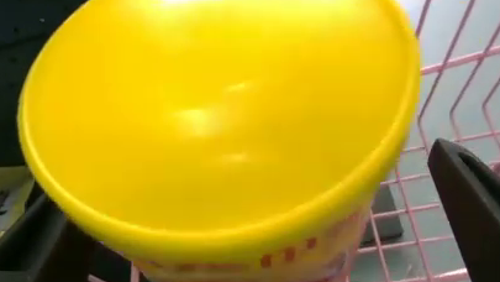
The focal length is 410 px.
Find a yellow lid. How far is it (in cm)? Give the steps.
Location: (219, 100)
Opposite edges: (20, 113), (416, 92)
Span in pixels = sqrt((416 - 20)^2 + (113 - 92)^2) = 397 px
True span: about 6.4 cm
Distance = focal length * true span / span in pixels = 410 * 6.4 / 397 = 6.6 cm
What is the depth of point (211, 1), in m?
0.08
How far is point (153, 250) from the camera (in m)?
0.06
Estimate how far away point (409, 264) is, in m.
0.84
